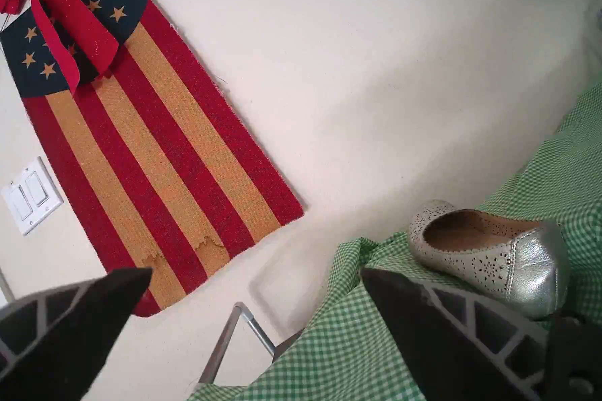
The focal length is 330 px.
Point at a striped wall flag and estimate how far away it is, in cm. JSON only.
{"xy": [170, 185], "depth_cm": 55.8}
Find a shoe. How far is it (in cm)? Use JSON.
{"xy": [514, 260], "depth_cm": 21.1}
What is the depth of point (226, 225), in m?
0.539
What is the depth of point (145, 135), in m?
0.571
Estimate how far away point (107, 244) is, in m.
0.547
